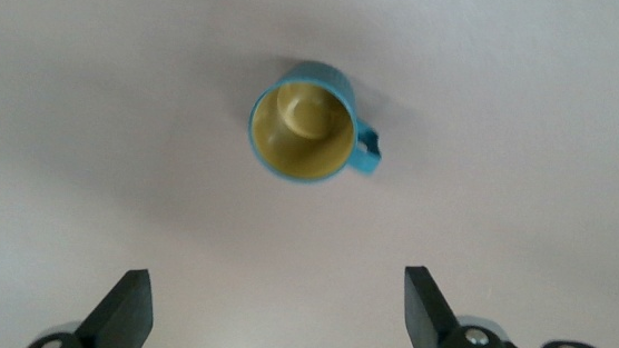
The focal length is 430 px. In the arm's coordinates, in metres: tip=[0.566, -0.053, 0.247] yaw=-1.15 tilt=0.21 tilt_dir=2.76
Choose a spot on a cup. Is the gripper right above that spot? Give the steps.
Cup: pixel (307, 133)
Where the gripper would land: (331, 115)
Error right in the image ~ -0.022 m
Error up in the image ~ -0.019 m
Image right, in the arm's axes = (cos(yaw), sin(yaw)) = (cos(-1.15), sin(-1.15)) = (0.408, -0.913)
Image up, in the arm's axes = (-sin(yaw), cos(yaw)) = (0.913, 0.408)
Move = error right * image right + error up * image up = -0.022 * (0.408, -0.913) + (-0.019) * (0.913, 0.408) = (-0.026, 0.012) m
Target = tip + move = (0.566, -0.053) + (-0.026, 0.012) = (0.540, -0.041) m
Length of the move = sqrt((-0.026)**2 + 0.012**2) = 0.029 m
Lined up (within 0.02 m)? 0.029 >= 0.02, so no
